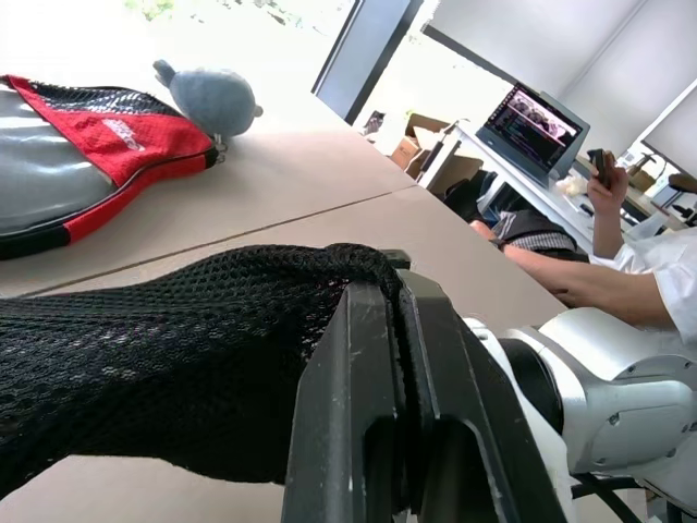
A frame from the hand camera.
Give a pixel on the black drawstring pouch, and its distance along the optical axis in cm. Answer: column 164, row 349, 10.0 centimetres
